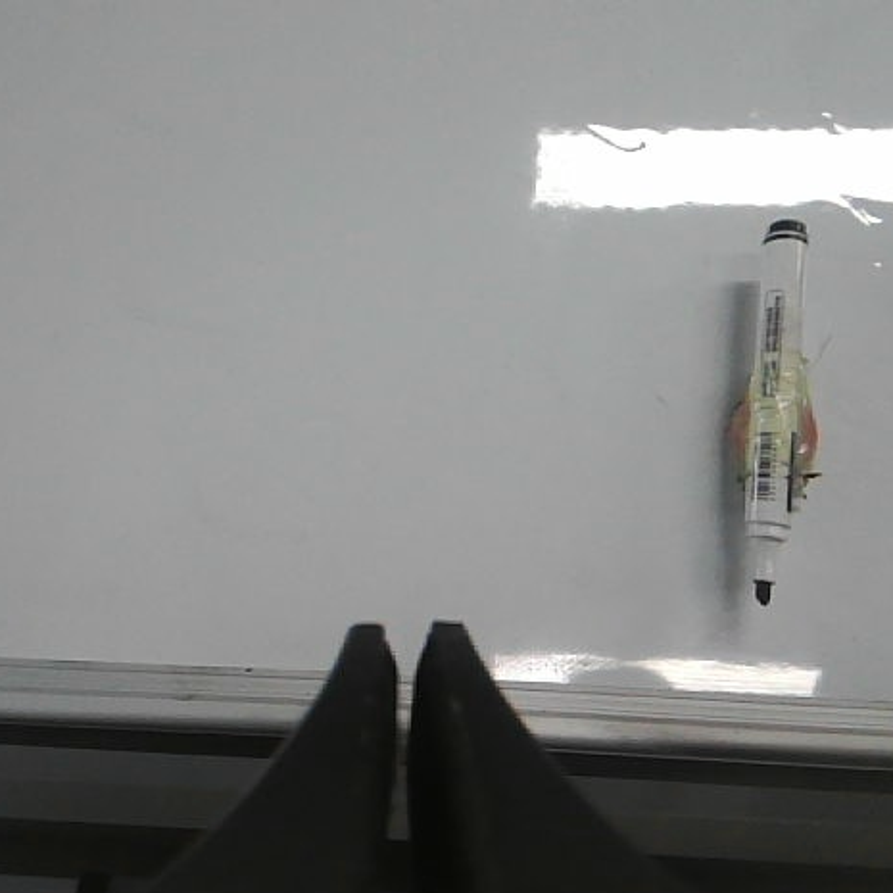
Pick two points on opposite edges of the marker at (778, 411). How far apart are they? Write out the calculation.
Actual size ≈ 11.5 cm
Edge pixels: (776, 221), (781, 546)
Apparent size = √((781 − 776)² + (546 − 221)²) = 325 px
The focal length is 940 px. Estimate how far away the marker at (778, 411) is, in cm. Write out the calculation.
Distance = focal length × actual size ÷ apparent size = 940 × 11.5 ÷ 325 = 33.3 cm
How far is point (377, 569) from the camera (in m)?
0.330
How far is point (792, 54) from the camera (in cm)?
38.7
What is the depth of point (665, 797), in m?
0.318
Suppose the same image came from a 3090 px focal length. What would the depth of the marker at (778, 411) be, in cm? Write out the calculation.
Distance = focal length × actual size ÷ apparent size = 3090 × 11.5 ÷ 325 = 109.3 cm
